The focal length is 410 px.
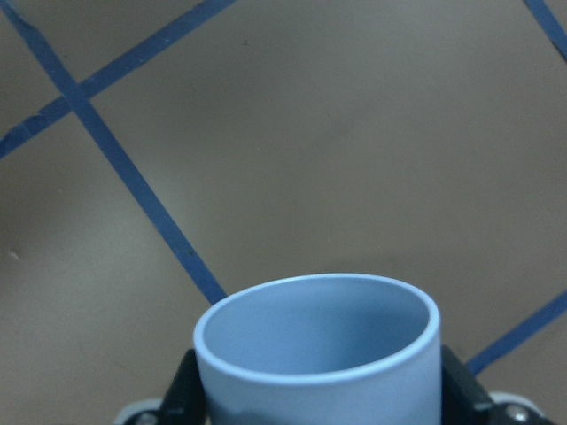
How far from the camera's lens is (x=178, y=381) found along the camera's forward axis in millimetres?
124

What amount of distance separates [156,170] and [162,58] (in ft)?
0.199

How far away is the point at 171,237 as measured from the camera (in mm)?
224

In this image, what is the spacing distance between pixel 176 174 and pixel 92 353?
107mm

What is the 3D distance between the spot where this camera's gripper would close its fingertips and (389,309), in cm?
4.3

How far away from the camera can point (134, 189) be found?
22.3 centimetres

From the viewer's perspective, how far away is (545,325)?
0.233m

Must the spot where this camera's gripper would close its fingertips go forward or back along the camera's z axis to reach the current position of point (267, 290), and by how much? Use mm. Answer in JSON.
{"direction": "forward", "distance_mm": 27}

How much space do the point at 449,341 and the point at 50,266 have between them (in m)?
0.224

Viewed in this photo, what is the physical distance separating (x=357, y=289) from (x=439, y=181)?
86 millimetres

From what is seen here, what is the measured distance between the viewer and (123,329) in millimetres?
224

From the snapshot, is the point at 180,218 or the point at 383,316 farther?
the point at 180,218

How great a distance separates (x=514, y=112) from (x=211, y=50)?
0.172m

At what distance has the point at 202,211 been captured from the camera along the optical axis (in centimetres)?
22.5

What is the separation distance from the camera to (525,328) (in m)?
0.232

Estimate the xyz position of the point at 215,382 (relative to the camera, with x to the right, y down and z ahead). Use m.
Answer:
(-0.021, 0.052, 0.125)

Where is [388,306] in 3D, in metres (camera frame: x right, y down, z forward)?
(0.046, 0.042, 0.182)

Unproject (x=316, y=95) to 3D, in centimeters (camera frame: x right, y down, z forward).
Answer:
(1.7, -6.4, 22.6)

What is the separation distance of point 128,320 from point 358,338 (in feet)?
0.412

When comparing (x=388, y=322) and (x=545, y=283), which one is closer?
(x=388, y=322)

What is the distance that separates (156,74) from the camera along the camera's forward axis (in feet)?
0.732

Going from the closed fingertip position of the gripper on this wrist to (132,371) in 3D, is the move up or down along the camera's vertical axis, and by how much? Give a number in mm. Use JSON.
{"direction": "down", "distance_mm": 29}

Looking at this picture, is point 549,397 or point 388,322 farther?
point 549,397

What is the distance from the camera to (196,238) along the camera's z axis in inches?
8.84

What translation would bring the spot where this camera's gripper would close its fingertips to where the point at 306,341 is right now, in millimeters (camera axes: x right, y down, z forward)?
(-2, -2, 17)
